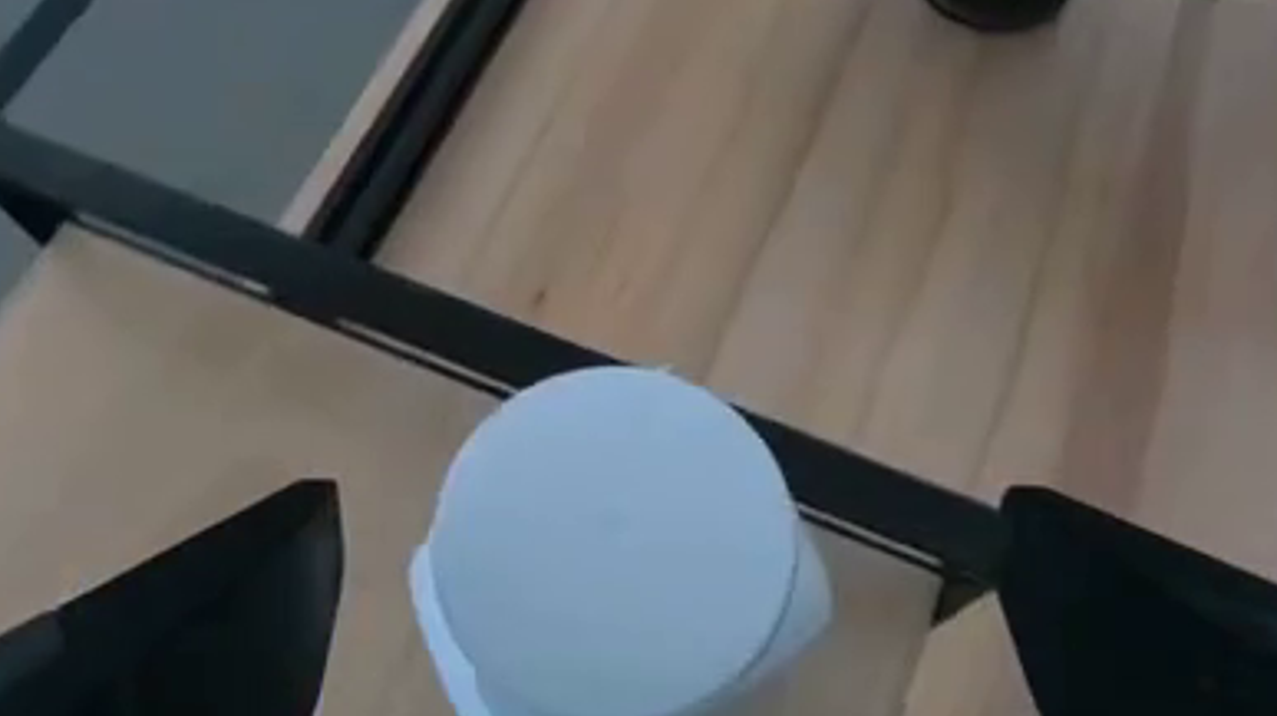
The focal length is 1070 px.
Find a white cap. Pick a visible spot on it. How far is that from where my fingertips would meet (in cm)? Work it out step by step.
Where the fingertips would meet: at (694, 542), depth ≈ 11.0 cm
White cap: at (612, 542), depth ≈ 11.2 cm
Forward = object depth - fingertip depth = 11.2 - 11.0 = 0.2 cm
Right of the fingertips ≈ -0.8 cm
Down from the fingertips ≈ 0.0 cm
Distance = sqrt(forward^2 + right^2 + down^2) = sqrt(0.2^2 + (-0.8)^2 + 0.0^2) = 0.8 cm
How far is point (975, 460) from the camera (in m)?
0.352
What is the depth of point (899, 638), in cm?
18.7
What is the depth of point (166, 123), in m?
1.487
